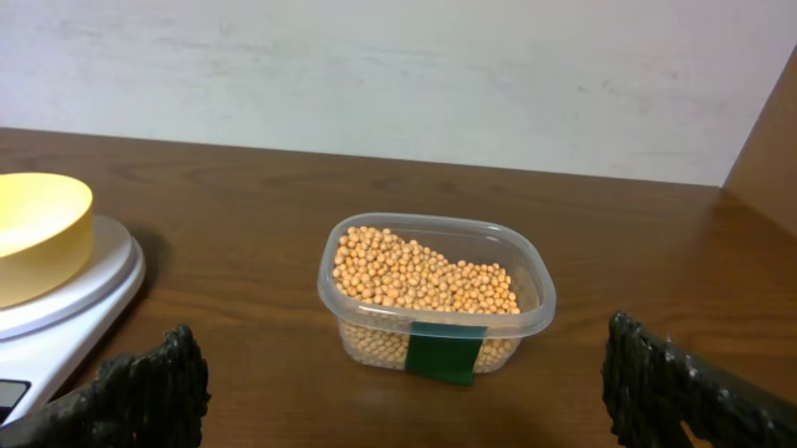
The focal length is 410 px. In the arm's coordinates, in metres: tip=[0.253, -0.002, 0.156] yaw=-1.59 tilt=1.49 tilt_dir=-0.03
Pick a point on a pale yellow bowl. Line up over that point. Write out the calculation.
Pale yellow bowl: pixel (45, 199)
Spot straight below the gripper: below the picture
Offset right in the picture ≈ -0.265 m
Offset up in the picture ≈ 0.210 m
Picture right, in the arm's axes = (cos(yaw), sin(yaw)) = (cos(-1.59), sin(-1.59)) = (-0.019, -1.000)
Picture up, in the arm's axes = (-sin(yaw), cos(yaw)) = (1.000, -0.019)
Move = offset right × picture right + offset up × picture up = -0.265 × (-0.019, -1.000) + 0.210 × (1.000, -0.019) = (0.215, 0.261) m
Target = tip + move = (0.253, -0.002) + (0.215, 0.261) = (0.468, 0.259) m
Distance to move = √(0.215² + 0.261²) = 0.338 m
Lined up before the move (within 0.02 m)? 0.338 ≥ 0.02, so no
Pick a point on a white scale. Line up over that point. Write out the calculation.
White scale: pixel (54, 327)
Spot straight below the gripper: below the picture
Offset right in the picture ≈ -0.218 m
Offset up in the picture ≈ 0.131 m
Picture right, in the arm's axes = (cos(yaw), sin(yaw)) = (cos(-1.59), sin(-1.59)) = (-0.019, -1.000)
Picture up, in the arm's axes = (-sin(yaw), cos(yaw)) = (1.000, -0.019)
Move = offset right × picture right + offset up × picture up = -0.218 × (-0.019, -1.000) + 0.131 × (1.000, -0.019) = (0.135, 0.216) m
Target = tip + move = (0.253, -0.002) + (0.135, 0.216) = (0.388, 0.214) m
Distance to move = √(0.135² + 0.216²) = 0.255 m
Lined up before the move (within 0.02 m)? 0.255 ≥ 0.02, so no
